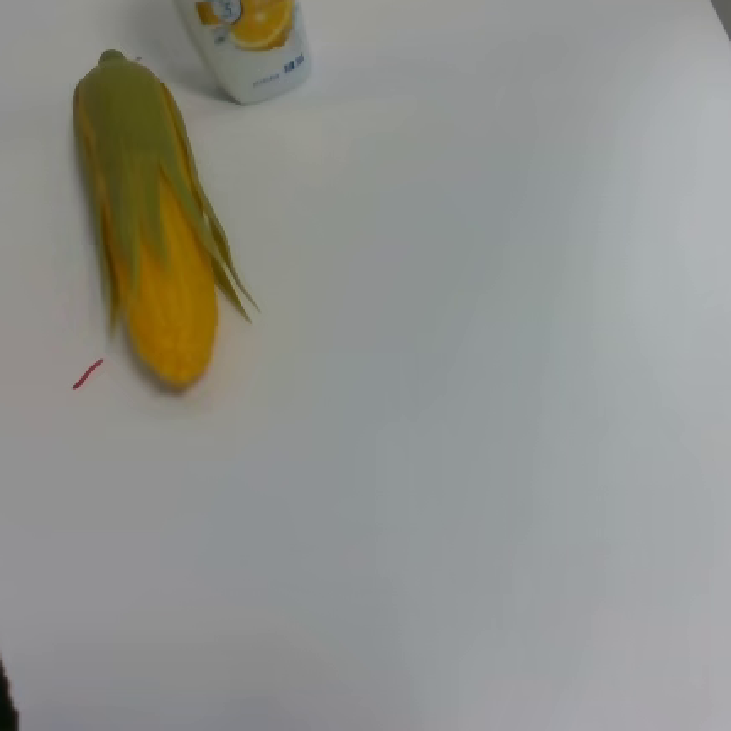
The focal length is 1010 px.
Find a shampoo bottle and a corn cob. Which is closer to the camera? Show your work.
Shampoo bottle: pixel (233, 4), depth: about 46.3 cm
Corn cob: pixel (147, 252), depth: about 41.4 cm
Compare the depths: 41.4 < 46.3
Answer: corn cob
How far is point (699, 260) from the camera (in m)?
0.46
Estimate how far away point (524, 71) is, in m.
0.54
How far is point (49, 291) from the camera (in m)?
0.45
